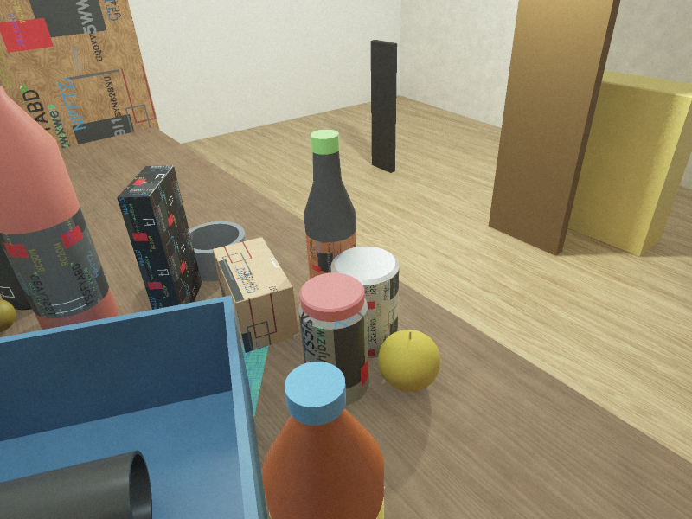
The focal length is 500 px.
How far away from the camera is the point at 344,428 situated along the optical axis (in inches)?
10.03

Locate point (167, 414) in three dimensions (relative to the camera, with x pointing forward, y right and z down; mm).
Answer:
(506, -182, 158)

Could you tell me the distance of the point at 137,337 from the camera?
18.33 inches

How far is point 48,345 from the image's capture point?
44.6 cm

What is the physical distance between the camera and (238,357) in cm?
40.5

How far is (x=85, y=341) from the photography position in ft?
1.49

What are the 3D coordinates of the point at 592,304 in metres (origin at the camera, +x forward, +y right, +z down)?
(1.771, 0.881, 0.162)

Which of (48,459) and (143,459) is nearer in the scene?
(143,459)

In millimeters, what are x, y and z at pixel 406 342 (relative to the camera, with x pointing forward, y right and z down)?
(502, 62, 83)

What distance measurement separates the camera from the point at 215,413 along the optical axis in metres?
0.51

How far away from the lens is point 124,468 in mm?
378

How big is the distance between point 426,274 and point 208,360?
153.8 cm

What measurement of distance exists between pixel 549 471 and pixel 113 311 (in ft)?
1.75

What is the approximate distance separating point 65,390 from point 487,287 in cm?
162.0

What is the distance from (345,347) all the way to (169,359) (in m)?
0.17

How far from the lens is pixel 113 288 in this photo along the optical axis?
0.70 m

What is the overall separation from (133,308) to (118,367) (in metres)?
0.20

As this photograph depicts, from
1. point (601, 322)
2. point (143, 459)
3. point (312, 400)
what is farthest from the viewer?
point (601, 322)

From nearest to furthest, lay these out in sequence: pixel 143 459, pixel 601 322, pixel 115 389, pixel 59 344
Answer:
1. pixel 143 459
2. pixel 59 344
3. pixel 115 389
4. pixel 601 322

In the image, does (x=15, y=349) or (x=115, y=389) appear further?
(x=115, y=389)

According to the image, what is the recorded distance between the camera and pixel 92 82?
3.946 ft

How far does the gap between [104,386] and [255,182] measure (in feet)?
7.83

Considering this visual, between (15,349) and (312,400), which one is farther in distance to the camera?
(15,349)
